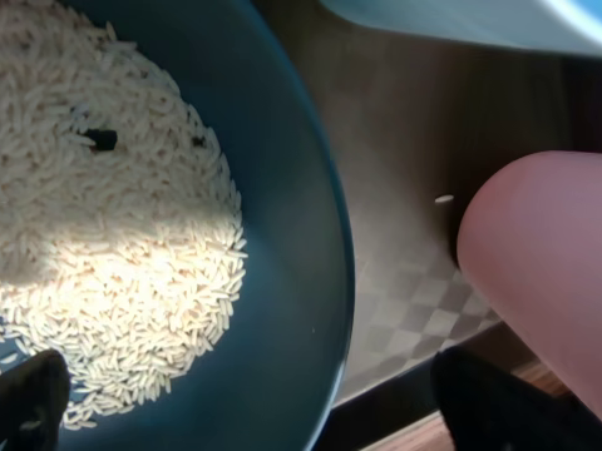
**Sideways adjustment for the white rice @ <75, 239> in cm? Answer in JSON. Positive means left.**
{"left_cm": 5.1}

**In the wrist cam, what up/down offset separates the end effector's pointing axis from the white rice @ <75, 239> in cm? Answer in JSON. Positive means down.**
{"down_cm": -1.6}

**How far does the arm still need to advance before the fingertips are even with the white rice @ <75, 239> in cm? Answer in JSON.**
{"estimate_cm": 3.5}

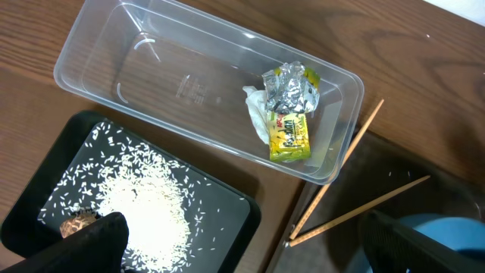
**Sideways adjustment for the shallow black tray @ <27, 236> in cm? Answer in JSON. Use signs: + is left.**
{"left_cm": 27.7}

**In the wrist cam, what up/down offset separates the end effector's pointing axis from the shallow black tray @ <27, 236> in cm? Answer in JSON. Count down as positive.**
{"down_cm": 17.9}

**How far does the arm still need to advance before the fingertips are even with the shallow black tray @ <27, 236> in cm? Answer in JSON.**
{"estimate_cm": 15.3}

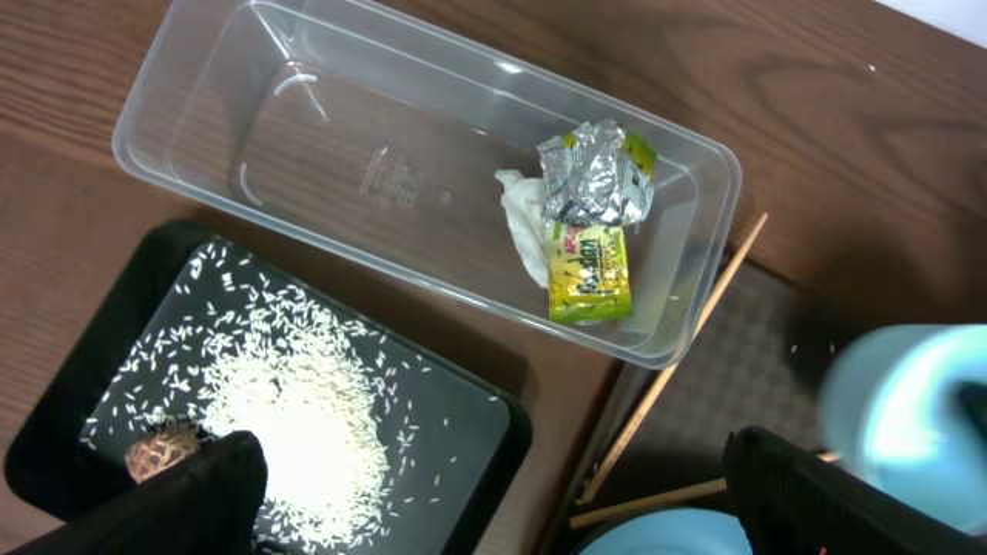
**Sideways adjustment for the black tray @ <67, 477> in cm? Answer in JSON. Count left as positive.**
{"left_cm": 27.2}

**In the wrist cam, what up/down offset separates the end effector's pointing axis from the black tray @ <67, 477> in cm? Answer in JSON. Count down as positive.**
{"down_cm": 17.9}

**How far does the arm still need to advance before the fingertips are even with the black tray @ <67, 477> in cm? Answer in JSON.**
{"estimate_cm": 15.5}

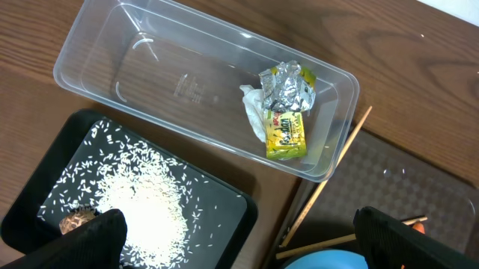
**Sideways adjustment for the shallow black tray @ <27, 232> in cm? Answer in JSON. Use signs: + is left.**
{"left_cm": 27.7}

**In the wrist cam, what up/down offset separates the end effector's pointing axis from the shallow black tray @ <27, 232> in cm? Answer in JSON. Use signs: + is down.**
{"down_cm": 17.9}

**How far does the arm still need to advance before the fingertips are even with the shallow black tray @ <27, 232> in cm? Answer in JSON.**
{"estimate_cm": 15.3}

